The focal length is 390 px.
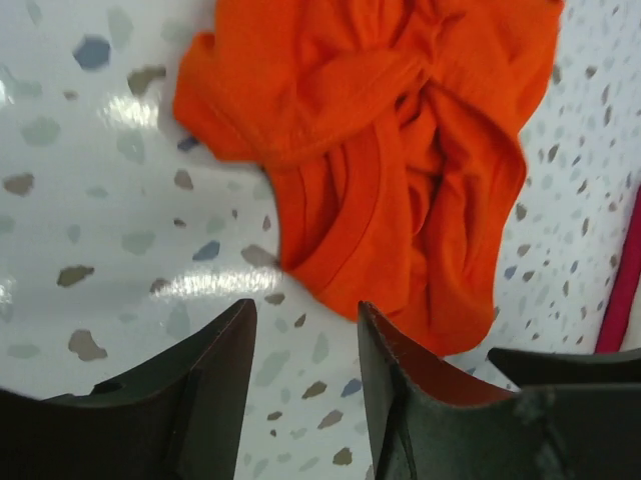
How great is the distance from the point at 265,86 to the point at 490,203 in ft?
0.56

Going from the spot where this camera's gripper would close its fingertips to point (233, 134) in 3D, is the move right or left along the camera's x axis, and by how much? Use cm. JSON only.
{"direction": "left", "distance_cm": 3.3}

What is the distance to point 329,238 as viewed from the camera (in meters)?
0.22

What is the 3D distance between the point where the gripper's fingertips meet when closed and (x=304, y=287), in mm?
98

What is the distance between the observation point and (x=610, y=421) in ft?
0.11

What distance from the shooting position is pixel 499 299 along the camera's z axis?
0.36m

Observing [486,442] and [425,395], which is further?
[425,395]

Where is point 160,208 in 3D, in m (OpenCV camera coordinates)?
(-0.082, -0.017, 0.193)

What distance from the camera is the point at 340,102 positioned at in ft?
0.61

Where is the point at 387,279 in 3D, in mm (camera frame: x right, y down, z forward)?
(36, 22, 237)

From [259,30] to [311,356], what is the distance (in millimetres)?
192

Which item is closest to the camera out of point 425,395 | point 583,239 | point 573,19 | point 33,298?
point 425,395

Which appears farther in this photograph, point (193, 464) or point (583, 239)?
point (583, 239)

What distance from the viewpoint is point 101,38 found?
167 millimetres

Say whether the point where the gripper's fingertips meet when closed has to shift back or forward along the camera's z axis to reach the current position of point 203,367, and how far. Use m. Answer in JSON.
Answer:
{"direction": "back", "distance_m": 0.064}

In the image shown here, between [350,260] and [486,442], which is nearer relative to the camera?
[486,442]

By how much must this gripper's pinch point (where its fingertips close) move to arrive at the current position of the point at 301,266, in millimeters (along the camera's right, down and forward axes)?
(-6, -11, 78)

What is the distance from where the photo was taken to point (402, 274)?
237 mm

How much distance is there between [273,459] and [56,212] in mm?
198

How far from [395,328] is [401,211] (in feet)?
0.41

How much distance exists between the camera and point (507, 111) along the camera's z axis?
9.16 inches

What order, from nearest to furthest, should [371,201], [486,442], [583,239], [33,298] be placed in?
[486,442], [33,298], [371,201], [583,239]

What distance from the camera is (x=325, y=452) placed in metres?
0.28

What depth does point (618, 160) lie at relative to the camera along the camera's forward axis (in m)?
0.44

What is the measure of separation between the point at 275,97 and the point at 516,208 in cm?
26.1

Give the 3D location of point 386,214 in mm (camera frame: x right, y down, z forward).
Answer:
(34, -17, 227)

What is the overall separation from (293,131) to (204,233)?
7.3 cm
